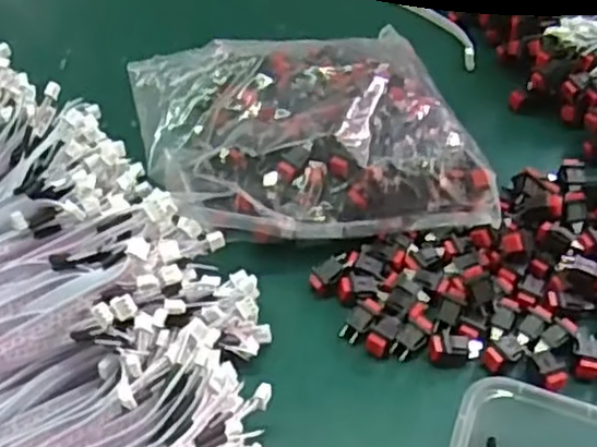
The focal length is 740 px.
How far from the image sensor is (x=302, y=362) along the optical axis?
1.232ft

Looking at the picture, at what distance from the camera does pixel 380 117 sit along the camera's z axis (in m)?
0.424

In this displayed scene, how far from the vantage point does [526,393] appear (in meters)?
0.326

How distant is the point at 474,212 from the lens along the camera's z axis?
0.418 meters

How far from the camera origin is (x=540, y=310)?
0.385 meters

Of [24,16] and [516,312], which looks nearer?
[516,312]

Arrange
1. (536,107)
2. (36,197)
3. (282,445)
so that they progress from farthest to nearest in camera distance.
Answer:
(536,107) > (36,197) > (282,445)

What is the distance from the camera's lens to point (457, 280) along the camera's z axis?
395mm

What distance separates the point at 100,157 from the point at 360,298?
166 millimetres

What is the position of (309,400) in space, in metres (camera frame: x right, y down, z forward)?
(0.005, 0.087, 0.361)

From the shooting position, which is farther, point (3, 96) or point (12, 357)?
point (3, 96)

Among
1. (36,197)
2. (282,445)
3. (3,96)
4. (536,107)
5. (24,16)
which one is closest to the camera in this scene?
(282,445)

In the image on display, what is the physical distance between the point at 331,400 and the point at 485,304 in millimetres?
95

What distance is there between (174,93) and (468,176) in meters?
0.192

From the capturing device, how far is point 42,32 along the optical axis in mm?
573

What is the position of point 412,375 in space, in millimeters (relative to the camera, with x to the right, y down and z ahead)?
(58, 77, 374)

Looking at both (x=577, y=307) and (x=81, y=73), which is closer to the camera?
(x=577, y=307)

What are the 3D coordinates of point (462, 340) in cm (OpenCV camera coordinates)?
(8.3, 6.0, 37.4)

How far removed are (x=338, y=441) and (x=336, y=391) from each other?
27mm

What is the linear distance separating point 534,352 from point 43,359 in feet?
0.786

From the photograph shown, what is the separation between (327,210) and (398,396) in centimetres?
10.8

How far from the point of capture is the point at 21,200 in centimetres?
38.3

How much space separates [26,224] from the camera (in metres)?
0.381
